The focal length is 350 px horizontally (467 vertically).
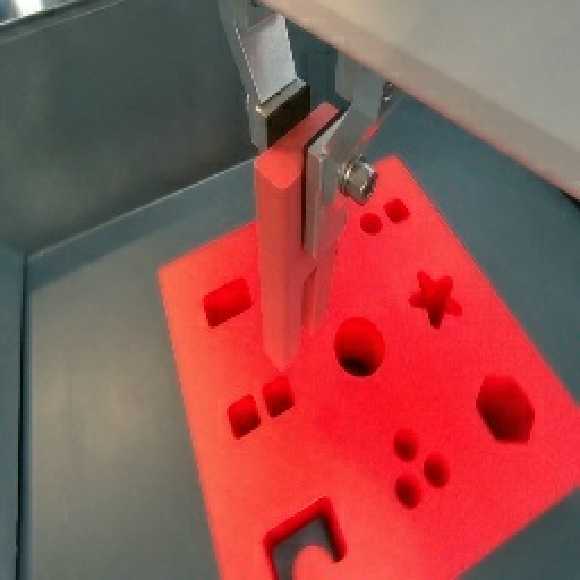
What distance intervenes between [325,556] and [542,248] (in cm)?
29.9

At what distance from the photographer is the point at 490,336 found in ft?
0.799

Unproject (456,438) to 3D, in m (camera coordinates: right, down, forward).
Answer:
(0.106, 0.069, 0.216)

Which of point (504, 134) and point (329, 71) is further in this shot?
point (329, 71)

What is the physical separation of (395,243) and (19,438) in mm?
325

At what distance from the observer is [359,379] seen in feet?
0.775

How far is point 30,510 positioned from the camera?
0.258m

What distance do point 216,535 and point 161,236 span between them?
239mm

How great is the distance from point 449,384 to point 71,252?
365 millimetres

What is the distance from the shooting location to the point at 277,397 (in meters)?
0.247

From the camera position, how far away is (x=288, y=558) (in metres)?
0.233

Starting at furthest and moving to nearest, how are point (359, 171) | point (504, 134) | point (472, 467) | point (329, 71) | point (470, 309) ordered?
point (329, 71) → point (470, 309) → point (472, 467) → point (359, 171) → point (504, 134)

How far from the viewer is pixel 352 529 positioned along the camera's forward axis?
0.652 feet

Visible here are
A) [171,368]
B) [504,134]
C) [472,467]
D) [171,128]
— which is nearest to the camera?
[504,134]

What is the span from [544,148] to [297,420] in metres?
0.187

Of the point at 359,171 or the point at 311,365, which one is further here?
the point at 311,365

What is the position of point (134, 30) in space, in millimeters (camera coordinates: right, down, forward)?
(-133, -174, 314)

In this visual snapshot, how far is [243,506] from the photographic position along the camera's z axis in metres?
0.207

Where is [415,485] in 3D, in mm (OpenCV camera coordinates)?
(79, 88, 209)

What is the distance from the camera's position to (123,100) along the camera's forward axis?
33.5cm

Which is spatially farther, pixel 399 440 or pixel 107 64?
pixel 107 64

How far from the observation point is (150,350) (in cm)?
31.1

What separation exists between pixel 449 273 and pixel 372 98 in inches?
7.89
